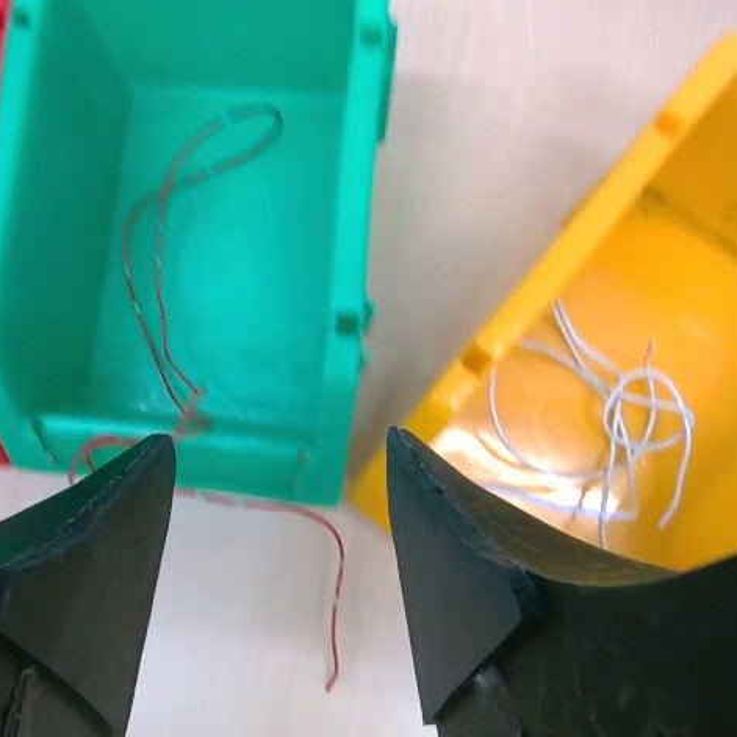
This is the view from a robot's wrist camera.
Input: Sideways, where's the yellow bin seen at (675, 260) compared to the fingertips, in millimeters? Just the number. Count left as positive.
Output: -153
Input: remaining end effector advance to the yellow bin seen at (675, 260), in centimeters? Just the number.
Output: 10.4
